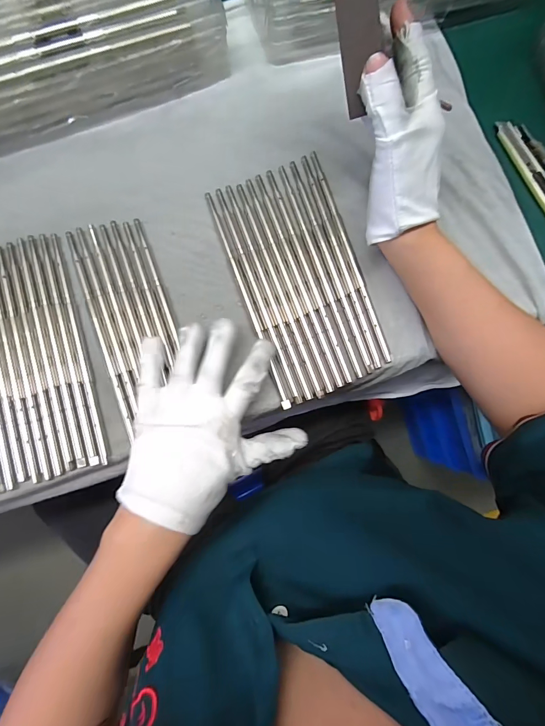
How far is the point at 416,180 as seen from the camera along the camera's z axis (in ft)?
0.835

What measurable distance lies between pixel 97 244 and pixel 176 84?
0.171m

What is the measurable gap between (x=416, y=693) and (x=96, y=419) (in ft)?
0.923

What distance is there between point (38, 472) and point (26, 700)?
0.495 ft

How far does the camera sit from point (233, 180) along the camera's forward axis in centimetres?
34.1

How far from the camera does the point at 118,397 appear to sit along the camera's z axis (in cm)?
31.2

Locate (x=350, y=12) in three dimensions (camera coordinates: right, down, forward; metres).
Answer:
(0.046, -0.208, 0.213)

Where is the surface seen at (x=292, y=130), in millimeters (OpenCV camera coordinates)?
(19, -225, 346)

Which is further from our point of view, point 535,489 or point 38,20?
point 38,20

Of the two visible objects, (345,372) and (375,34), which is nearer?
(375,34)

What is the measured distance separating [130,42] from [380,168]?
250 millimetres

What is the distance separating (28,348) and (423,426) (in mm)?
872

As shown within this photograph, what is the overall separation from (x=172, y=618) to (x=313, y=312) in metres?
0.255

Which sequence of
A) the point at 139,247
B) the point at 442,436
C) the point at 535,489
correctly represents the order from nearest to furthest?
the point at 535,489
the point at 139,247
the point at 442,436

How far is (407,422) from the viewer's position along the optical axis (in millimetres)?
1000

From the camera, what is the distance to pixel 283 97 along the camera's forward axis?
1.147 ft

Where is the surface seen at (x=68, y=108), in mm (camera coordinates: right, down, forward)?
(-183, -229, 321)

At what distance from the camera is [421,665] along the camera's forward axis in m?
0.143

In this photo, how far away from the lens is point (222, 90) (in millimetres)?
354

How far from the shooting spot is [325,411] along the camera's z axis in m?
0.504

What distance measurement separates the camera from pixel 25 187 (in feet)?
1.124

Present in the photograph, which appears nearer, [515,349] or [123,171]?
[515,349]

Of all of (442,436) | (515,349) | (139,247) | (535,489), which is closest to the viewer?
(535,489)
